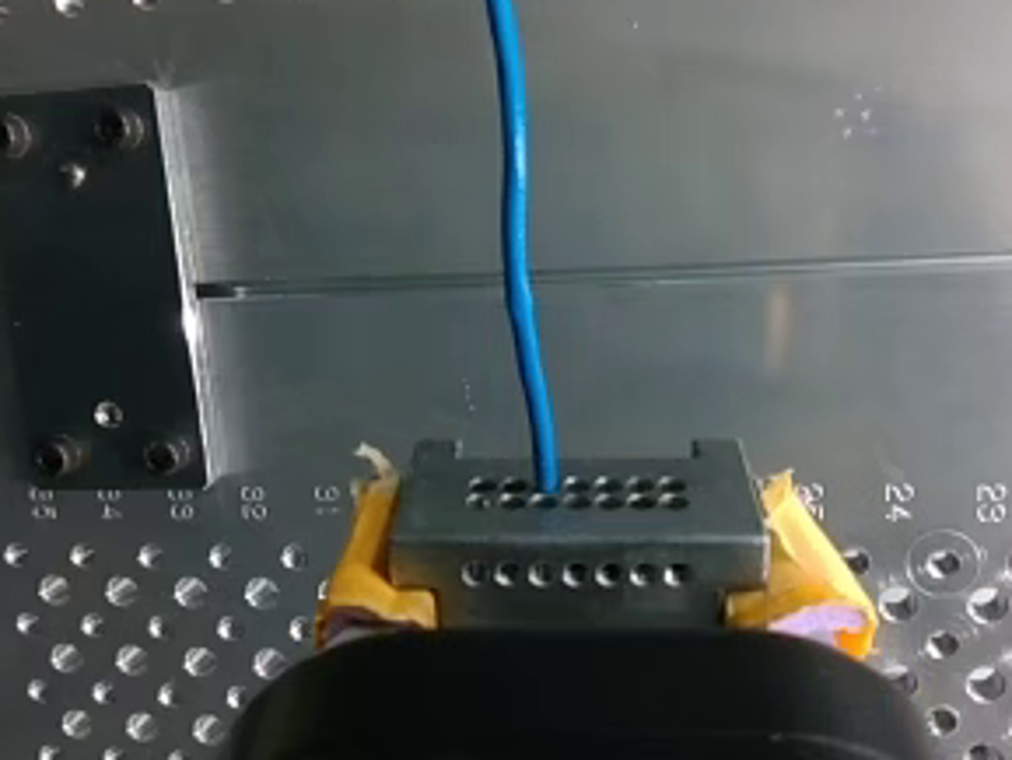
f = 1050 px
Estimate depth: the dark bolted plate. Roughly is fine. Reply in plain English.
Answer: The dark bolted plate sits about 0.26 metres away.
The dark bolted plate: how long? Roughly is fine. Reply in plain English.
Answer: Approximately 0.10 metres.
